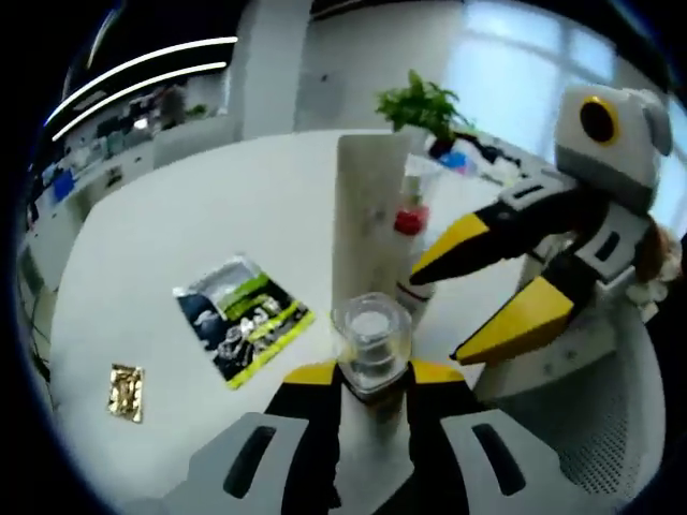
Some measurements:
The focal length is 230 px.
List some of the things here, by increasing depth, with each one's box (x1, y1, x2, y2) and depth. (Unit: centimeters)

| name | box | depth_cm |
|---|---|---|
| bottle with red cap | [394, 196, 436, 329] | 15.5 |
| black and green snack bag | [174, 255, 313, 389] | 21.2 |
| green potted plant | [376, 70, 473, 158] | 74.9 |

